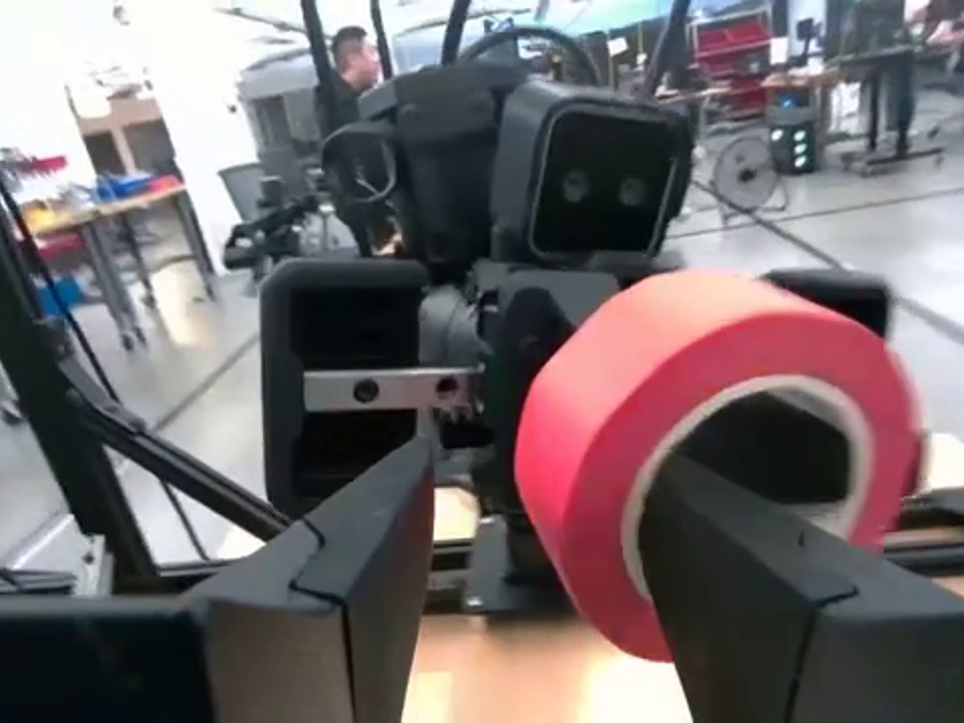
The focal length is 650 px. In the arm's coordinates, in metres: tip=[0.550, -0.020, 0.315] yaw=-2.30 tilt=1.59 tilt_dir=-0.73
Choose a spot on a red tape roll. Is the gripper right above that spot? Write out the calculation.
Red tape roll: pixel (703, 338)
Spot straight below the gripper: (542, 471)
Offset right in the picture ≈ 0.026 m
Offset up in the picture ≈ -0.008 m (as if seen from straight overhead; perspective puts the point's pixel above the landing spot)
Picture right, in the arm's axes = (cos(yaw), sin(yaw)) = (cos(-2.30), sin(-2.30)) = (-0.666, -0.746)
Picture up, in the arm's axes = (-sin(yaw), cos(yaw)) = (0.746, -0.666)
Move = offset right × picture right + offset up × picture up = 0.026 × (-0.666, -0.746) + (-0.008) × (0.746, -0.666) = (-0.023, -0.014) m
New position = tip + move = (0.550, -0.020) + (-0.023, -0.014) = (0.527, -0.034) m
Length of the move = √((-0.023)² + (-0.014)²) = 0.027 m
Lined up (within 0.02 m)? 0.027 ≥ 0.02, so no
